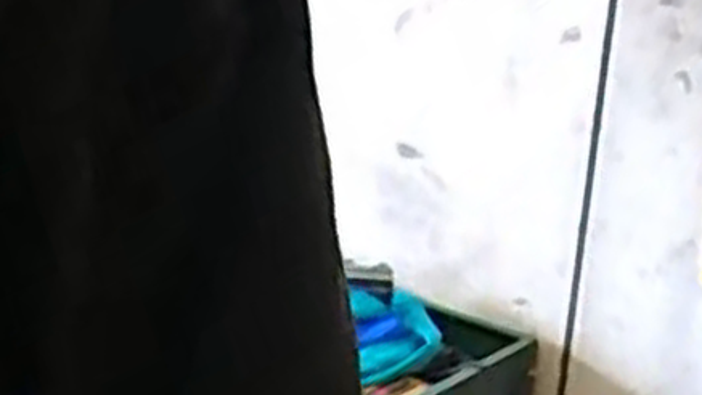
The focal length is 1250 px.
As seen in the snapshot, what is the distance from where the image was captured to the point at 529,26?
4.633 feet

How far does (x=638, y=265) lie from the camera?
1.337m

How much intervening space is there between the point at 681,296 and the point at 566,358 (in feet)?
0.616

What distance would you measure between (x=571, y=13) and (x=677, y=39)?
4.78 inches

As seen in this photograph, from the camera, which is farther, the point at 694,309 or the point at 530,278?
the point at 530,278

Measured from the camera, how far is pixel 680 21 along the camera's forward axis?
1.337m

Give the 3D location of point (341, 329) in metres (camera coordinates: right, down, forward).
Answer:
(-0.003, 0.038, 0.363)

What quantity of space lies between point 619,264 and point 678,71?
0.730ft

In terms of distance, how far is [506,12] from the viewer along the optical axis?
1.425 meters

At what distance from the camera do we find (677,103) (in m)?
1.309

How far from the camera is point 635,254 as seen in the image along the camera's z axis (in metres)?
1.343

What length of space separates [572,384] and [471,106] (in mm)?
343

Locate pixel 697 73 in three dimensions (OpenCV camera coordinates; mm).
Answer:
(367, -131, 1297)

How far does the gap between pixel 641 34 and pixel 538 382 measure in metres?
0.416

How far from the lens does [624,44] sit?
133.8cm

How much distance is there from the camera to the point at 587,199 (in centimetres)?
139.9

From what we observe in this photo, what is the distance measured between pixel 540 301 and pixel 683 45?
0.335m

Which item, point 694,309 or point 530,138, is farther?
point 530,138

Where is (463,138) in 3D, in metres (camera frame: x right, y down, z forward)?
(0.133, -0.069, 1.469)

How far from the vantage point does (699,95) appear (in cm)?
128.1
